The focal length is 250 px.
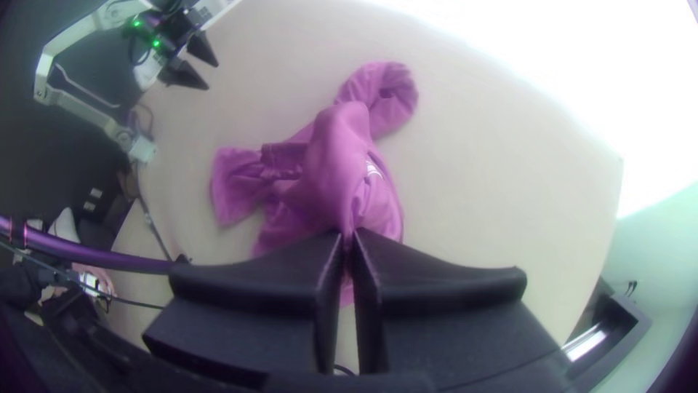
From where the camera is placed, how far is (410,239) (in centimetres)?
33.1

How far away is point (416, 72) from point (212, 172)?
413mm

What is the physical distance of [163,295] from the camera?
1.141ft

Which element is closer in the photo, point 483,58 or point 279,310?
point 279,310

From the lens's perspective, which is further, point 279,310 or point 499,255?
point 499,255

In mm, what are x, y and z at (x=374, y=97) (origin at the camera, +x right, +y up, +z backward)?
(41, 113, -395)

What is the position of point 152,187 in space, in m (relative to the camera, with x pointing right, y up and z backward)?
(-0.457, -0.048, -0.444)

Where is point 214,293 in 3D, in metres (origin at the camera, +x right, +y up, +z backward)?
(-0.024, -0.023, -0.036)

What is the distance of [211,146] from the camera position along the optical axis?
0.449 metres

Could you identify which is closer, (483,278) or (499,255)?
(483,278)

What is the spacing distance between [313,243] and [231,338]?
49mm

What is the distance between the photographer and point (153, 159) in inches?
18.63

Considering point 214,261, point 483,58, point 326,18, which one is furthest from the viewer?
point 326,18

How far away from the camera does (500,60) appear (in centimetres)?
42.0

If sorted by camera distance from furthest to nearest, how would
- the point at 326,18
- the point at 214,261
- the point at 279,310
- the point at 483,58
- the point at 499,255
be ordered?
the point at 326,18
the point at 483,58
the point at 214,261
the point at 499,255
the point at 279,310

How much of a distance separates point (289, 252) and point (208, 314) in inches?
1.27

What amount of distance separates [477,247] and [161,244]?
22.77 inches

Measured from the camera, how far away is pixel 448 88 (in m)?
0.411

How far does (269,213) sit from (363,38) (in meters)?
0.400

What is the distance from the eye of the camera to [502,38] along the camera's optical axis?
44.3 centimetres

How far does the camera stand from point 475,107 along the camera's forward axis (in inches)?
15.31

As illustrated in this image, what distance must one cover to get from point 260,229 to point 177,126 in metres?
0.362

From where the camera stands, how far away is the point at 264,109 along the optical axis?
1.503ft
